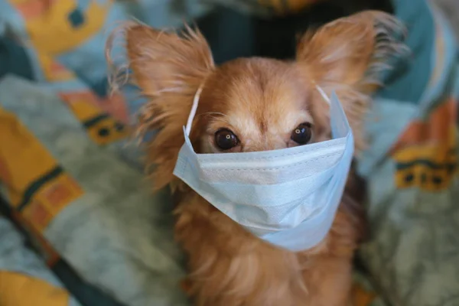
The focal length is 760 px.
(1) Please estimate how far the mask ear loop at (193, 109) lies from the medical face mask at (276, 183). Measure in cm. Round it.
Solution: about 10 centimeters
